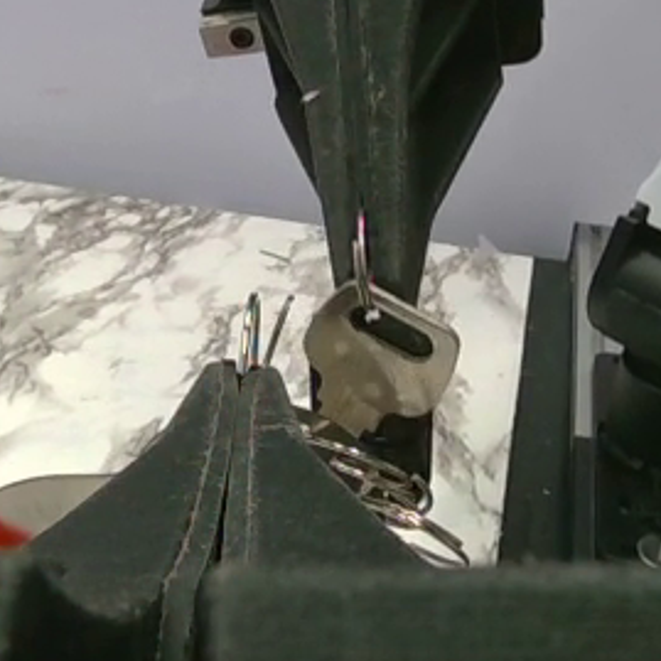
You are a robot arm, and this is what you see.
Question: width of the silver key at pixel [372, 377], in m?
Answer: approx. 0.024 m

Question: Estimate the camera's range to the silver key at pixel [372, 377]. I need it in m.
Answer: approx. 0.160 m

